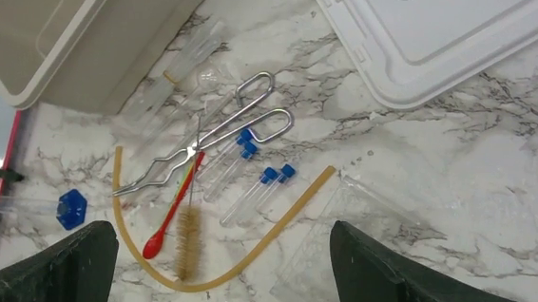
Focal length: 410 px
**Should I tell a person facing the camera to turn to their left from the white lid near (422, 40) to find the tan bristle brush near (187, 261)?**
No.

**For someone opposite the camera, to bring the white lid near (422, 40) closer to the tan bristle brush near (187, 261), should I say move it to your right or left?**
Right.

